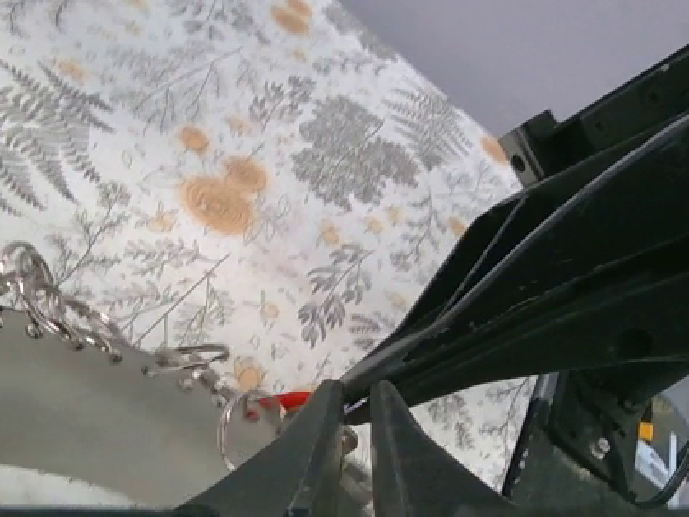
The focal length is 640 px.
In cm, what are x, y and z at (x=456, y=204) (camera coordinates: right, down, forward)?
(9.5, -4.5, 54.4)

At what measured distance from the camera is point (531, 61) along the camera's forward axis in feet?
2.267

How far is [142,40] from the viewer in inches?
18.08

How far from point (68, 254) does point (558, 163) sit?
0.230 meters

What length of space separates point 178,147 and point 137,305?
130mm

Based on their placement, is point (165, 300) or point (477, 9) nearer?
point (165, 300)

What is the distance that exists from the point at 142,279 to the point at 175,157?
10.2 cm

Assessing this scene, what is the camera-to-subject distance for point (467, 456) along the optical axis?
35.9 centimetres

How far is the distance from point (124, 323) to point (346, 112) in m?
0.306

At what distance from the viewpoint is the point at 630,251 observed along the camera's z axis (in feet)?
0.438

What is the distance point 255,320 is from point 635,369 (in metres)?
0.276

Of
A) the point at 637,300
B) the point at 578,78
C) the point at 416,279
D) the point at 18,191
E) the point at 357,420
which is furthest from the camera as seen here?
the point at 578,78

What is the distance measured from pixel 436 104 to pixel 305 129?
0.695 feet

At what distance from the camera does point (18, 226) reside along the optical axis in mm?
307

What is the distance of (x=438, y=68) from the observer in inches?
28.81

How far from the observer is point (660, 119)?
0.463 ft

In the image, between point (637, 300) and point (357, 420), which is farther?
point (357, 420)

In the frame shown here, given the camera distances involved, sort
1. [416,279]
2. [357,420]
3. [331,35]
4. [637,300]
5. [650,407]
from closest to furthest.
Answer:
[637,300] → [357,420] → [416,279] → [650,407] → [331,35]

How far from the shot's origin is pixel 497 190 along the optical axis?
1.984 ft

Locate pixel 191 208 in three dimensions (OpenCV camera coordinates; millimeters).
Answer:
(-88, -28, 375)

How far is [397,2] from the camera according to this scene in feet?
2.368

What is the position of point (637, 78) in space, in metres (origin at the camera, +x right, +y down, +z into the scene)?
(0.068, -0.042, 0.148)

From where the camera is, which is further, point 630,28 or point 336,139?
point 630,28
